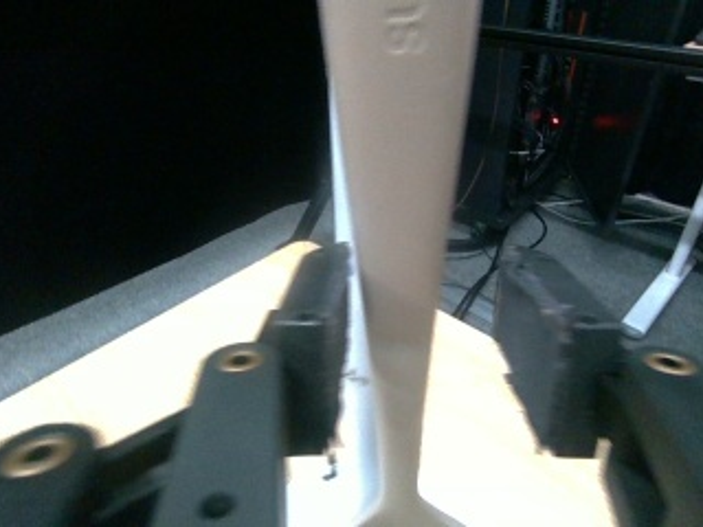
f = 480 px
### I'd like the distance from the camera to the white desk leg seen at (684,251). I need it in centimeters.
137.2 centimeters

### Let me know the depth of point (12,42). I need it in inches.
43.1 inches

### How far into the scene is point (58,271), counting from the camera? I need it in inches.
53.7 inches

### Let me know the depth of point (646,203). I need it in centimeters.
176.0 centimeters

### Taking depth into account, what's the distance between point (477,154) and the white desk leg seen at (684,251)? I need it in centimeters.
69.4 centimeters

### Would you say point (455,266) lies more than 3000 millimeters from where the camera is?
no

